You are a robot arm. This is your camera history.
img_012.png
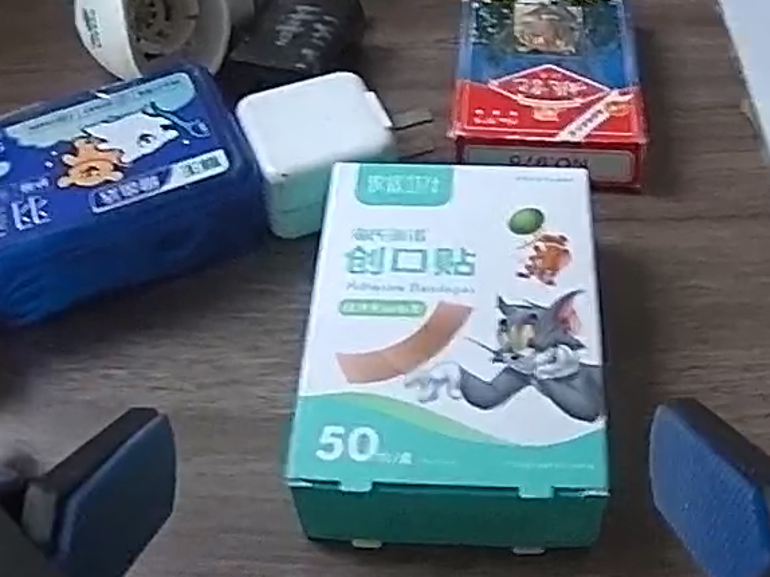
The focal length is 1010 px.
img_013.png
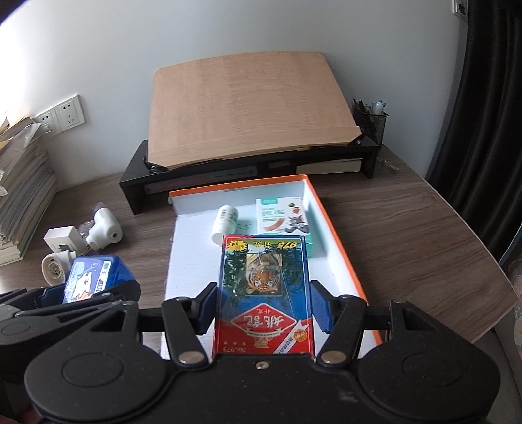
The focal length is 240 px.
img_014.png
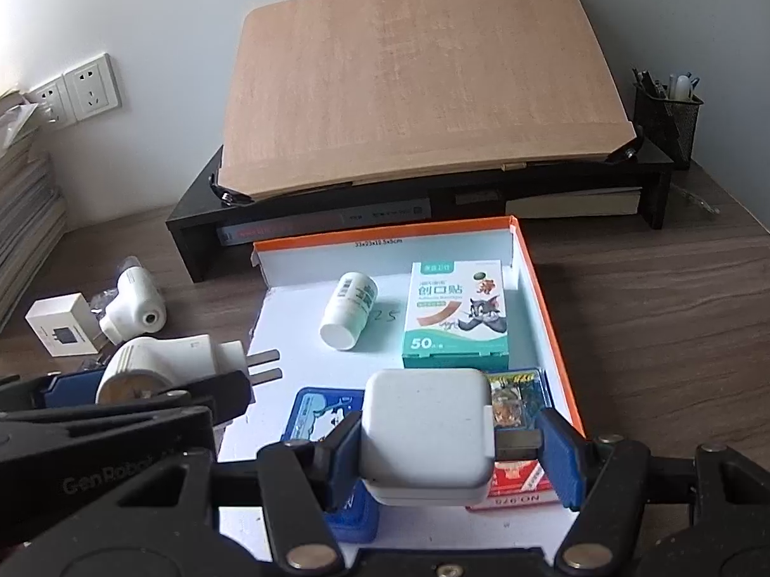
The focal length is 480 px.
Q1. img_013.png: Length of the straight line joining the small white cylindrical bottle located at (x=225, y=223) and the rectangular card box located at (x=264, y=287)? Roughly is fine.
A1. ~21 centimetres.

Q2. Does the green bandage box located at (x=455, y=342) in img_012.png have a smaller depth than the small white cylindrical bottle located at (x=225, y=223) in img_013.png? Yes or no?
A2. Yes.

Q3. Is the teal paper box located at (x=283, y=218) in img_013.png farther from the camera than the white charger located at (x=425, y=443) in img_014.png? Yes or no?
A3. Yes.

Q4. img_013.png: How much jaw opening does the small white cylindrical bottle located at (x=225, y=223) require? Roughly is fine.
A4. ~3 centimetres.

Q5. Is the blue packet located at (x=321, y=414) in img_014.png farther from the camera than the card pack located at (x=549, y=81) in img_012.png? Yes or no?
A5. No.

